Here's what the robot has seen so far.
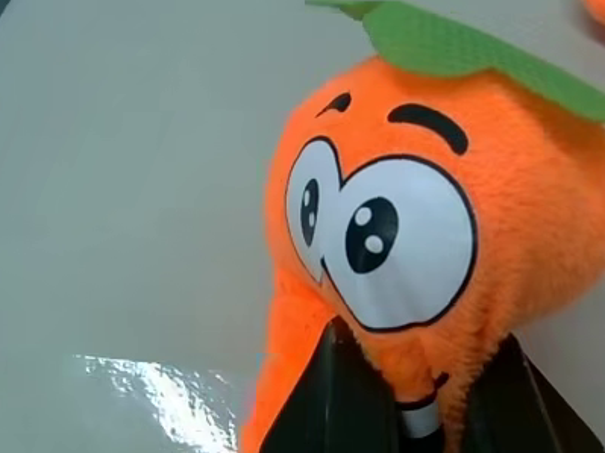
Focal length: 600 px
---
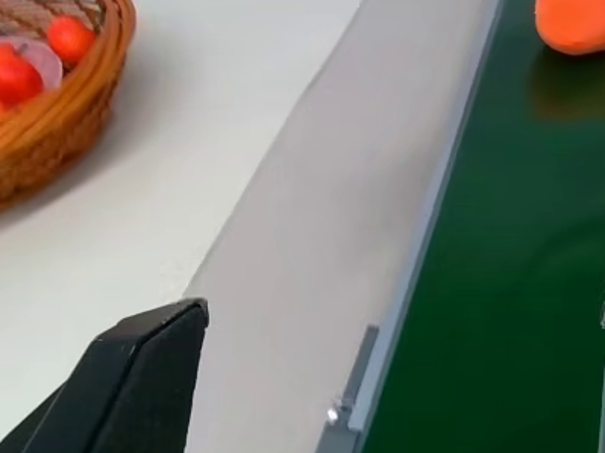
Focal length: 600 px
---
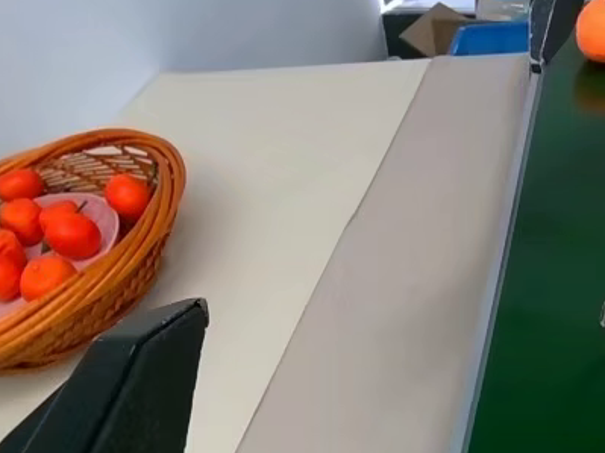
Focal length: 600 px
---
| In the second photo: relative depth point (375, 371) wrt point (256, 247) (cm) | -15.4 |
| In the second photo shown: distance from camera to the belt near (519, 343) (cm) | 20.0 |
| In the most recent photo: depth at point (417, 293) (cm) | 39.0 |
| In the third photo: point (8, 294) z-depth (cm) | 44.3 |
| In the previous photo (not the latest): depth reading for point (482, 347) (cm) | 20.2 |
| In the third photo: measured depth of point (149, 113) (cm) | 75.0 |
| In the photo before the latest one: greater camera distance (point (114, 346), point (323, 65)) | point (323, 65) |
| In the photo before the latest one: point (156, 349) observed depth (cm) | 7.9 |
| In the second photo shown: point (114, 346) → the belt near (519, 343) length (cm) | 16.1 |
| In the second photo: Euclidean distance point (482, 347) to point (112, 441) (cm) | 16.2 |
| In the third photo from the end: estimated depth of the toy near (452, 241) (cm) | 6.8 |
